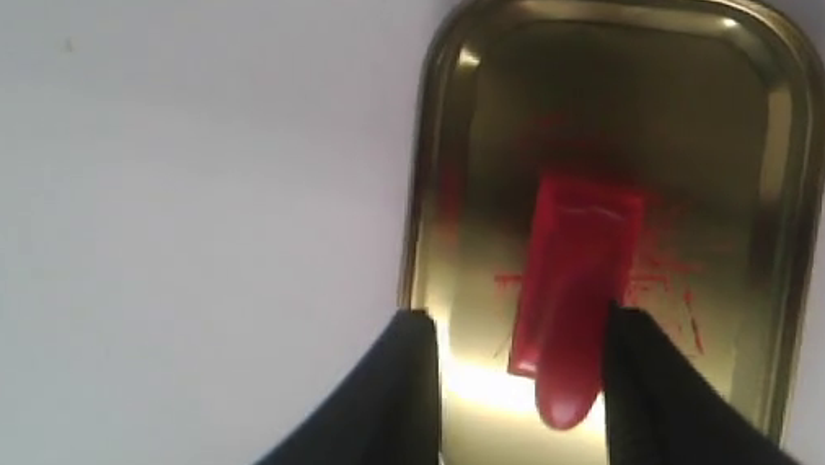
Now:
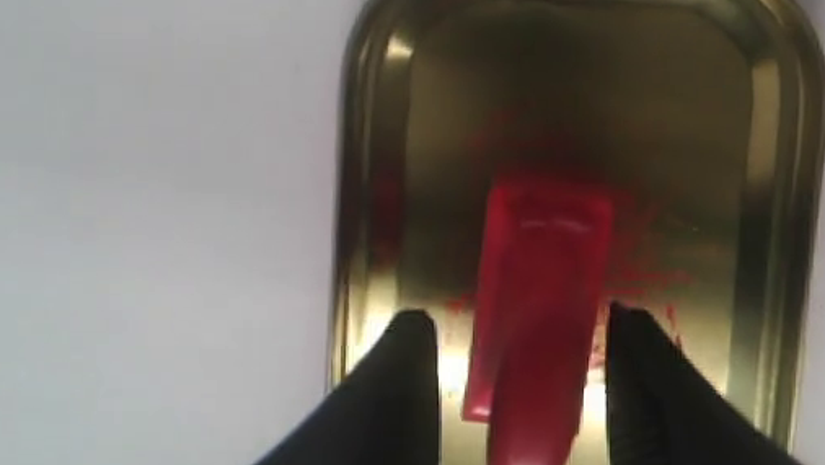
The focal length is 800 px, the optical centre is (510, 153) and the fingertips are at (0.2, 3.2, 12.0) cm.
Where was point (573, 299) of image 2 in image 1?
[606, 271]
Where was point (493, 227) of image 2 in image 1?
[541, 212]
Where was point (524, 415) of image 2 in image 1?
[561, 368]
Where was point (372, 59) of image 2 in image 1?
[446, 65]
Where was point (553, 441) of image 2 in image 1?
[583, 383]
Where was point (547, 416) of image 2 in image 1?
[579, 370]
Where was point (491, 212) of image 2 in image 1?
[540, 200]
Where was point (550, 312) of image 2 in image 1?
[587, 286]
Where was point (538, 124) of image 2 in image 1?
[583, 129]
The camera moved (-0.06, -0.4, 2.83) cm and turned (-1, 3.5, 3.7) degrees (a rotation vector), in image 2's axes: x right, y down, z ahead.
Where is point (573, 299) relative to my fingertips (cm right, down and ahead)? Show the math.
In image 1: (606, 271)
Lens distortion: small
Without the rotation = (606, 271) rotated by (1, -3.5, -3.7) degrees = (563, 251)
Parallax in y = 251 - 299 = -48 px
Pixels from centre = 251 - 153 = 98 px
Depth = (focal length · move down - pixels from centre · move ahead) / parallax = (800 · (-0.4) - 98 · 2.83) / (-48) = (-320 - 277.34) / (-48) = -597.34 / (-48) = 12.4 cm
Right of the camera = (x - centre x) · depth / focal length = (573 - 510) · 12.4 / 800 = 1.0 cm
Down from the camera = (y - centre y) · depth / focal length = (299 - 153) · 12.4 / 800 = 2.3 cm
Offset = (right, down, depth) - fingertips = (1.0, 2.3, 12.4) - (0.2, 3.2, 12.0) = (0.8, -0.9, 0.4) cm
Between the fingers? maybe
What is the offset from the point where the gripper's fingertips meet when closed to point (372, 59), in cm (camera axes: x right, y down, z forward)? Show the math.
In image 1: (446, 65)
Lens distortion: small
Without the rotation = (446, 65) rotated by (1, -3.5, -3.7) degrees = (390, 56)
Parallax in x = 390 - 372 = 18 px
Pixels from centre = 390 - 510 = -120 px
Depth = (focal length · move right - pixels from centre · move ahead) / parallax = (800 · (-0.06) - (-120) · 2.83) / 18 = (-48 - (-339.6)) / 18 = 291.6 / 18 = 16.2 cm
Right of the camera = (x - centre x) · depth / focal length = (372 - 510) · 16.2 / 800 = -2.8 cm
Down from the camera = (y - centre y) · depth / focal length = (59 - 153) · 16.2 / 800 = -1.9 cm
Offset = (right, down, depth) - fingertips = (-2.8, -1.9, 16.2) - (0.2, 3.2, 12.0) = (-3.0, -5.1, 4.2) cm
Between the fingers? no
